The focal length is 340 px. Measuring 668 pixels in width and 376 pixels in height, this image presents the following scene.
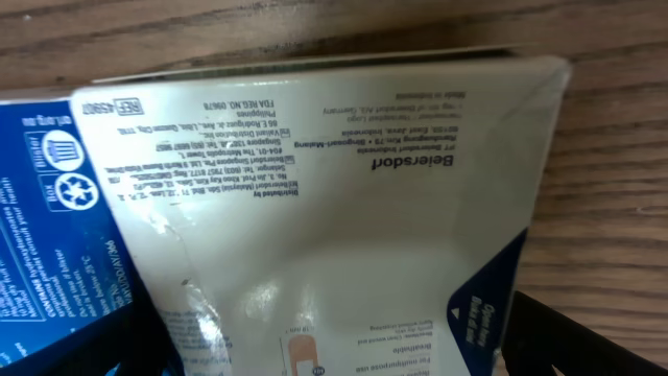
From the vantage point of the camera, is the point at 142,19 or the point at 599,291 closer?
the point at 142,19

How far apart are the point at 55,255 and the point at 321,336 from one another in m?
0.07

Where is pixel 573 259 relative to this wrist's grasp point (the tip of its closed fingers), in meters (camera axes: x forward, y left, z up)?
(0.012, -0.077, 0.012)

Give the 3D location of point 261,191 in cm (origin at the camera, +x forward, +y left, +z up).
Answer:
(6.3, 1.3, -0.1)

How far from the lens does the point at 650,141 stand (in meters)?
0.09

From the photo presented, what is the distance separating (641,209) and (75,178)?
0.15 metres

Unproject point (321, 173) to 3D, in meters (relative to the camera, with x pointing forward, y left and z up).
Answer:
(0.062, 0.002, 0.002)

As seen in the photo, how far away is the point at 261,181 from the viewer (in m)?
0.06

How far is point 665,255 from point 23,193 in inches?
6.93

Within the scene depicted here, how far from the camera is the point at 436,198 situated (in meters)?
0.06

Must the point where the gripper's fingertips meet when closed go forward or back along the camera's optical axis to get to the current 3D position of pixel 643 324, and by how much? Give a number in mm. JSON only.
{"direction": "forward", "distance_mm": 20}

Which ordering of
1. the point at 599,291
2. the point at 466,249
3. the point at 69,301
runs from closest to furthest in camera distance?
the point at 466,249
the point at 69,301
the point at 599,291

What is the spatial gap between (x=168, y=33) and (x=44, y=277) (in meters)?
0.07

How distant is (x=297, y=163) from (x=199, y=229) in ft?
0.08

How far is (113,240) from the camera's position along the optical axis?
81mm

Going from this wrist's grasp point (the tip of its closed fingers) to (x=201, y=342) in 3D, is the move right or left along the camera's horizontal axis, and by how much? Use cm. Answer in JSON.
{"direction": "left", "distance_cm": 2.9}

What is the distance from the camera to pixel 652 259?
0.342 feet

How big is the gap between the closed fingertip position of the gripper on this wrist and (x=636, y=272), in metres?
0.10

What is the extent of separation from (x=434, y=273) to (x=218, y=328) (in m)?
0.05

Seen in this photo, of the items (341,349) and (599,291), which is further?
(599,291)

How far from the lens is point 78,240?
0.08 meters

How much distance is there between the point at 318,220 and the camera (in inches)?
2.59

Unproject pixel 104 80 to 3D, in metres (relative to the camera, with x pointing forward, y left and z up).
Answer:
(0.095, 0.064, 0.030)

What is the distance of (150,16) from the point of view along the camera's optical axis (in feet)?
0.29

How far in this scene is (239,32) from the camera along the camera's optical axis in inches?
3.45

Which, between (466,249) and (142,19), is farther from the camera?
(142,19)

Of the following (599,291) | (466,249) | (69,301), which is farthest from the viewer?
(599,291)
